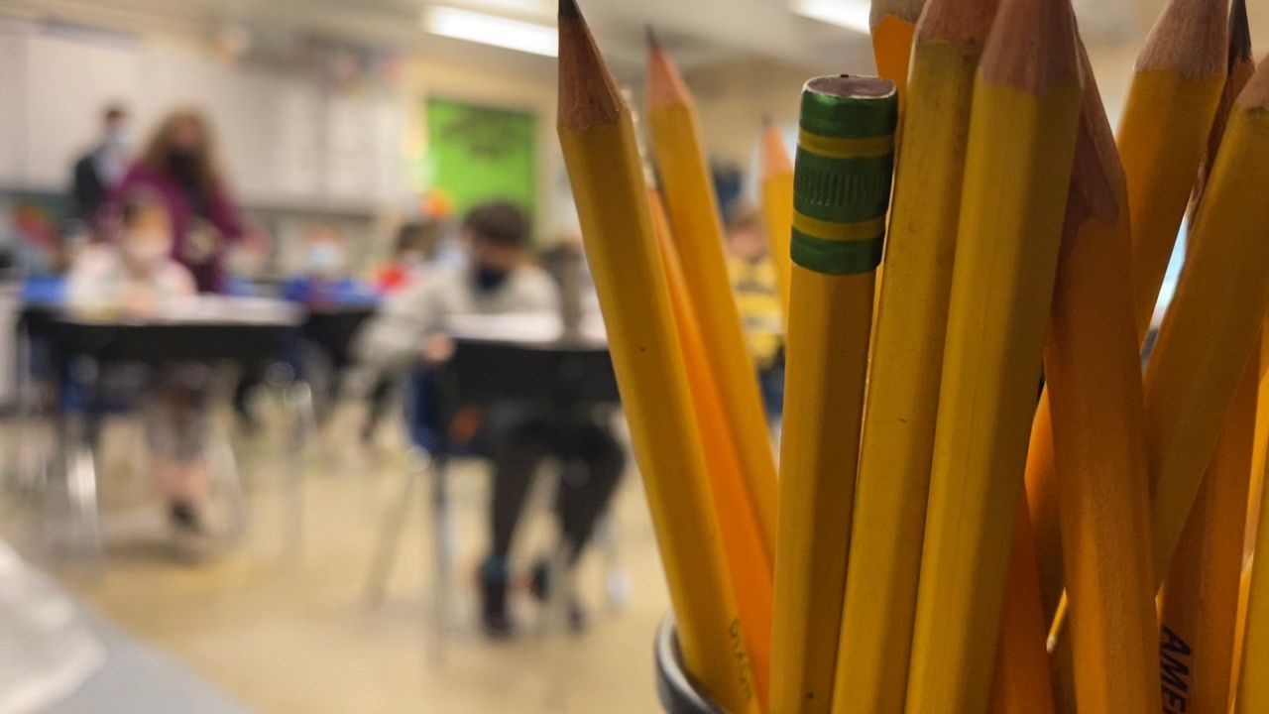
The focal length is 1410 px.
**Question:** So is the spot at pixel (798, 585) further from the camera than 32 centimeters, would you say?
**Answer:** No

**Question:** Looking at this photo, what's the depth of the pencil holder cup (cm)?
**Answer:** 14.3

**Question:** Tell me which of the pencil @ (712, 284) and the spot at pixel (943, 27) is more distant from the lens.
**Answer:** pencil @ (712, 284)

**Question:** I'd like to know the distance between the pencil @ (712, 284) and the pencil holder cup @ (676, 676). [cm]
**Answer:** 4.1

**Question:** Kindly provide the distance between the spot at pixel (943, 27) and the spot at pixel (675, 159). [cm]
**Answer:** 3.2

**Question:** Range to the spot at pixel (895, 309) (cm)?
**Answer:** 13.3

**Question:** Work out how far the spot at pixel (675, 159) is from the camera's viewpoint. [cm]
**Answer:** 14.8

